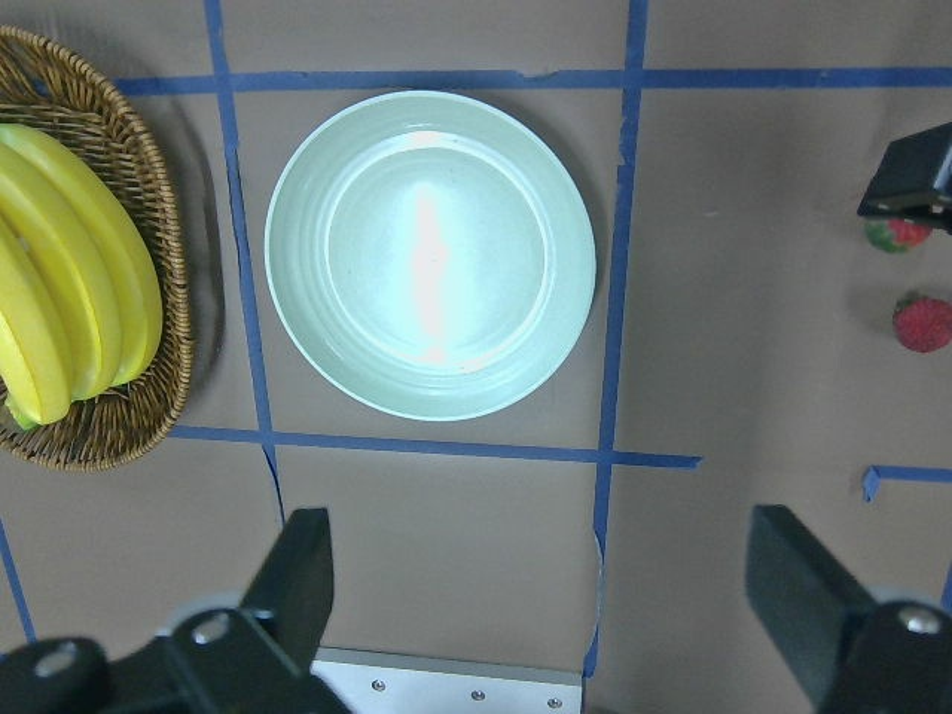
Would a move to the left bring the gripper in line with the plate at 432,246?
Yes.

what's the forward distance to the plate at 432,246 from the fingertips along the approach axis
About 27.7 cm, forward only.

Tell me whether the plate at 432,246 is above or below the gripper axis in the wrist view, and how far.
Should be 4.9 cm up.

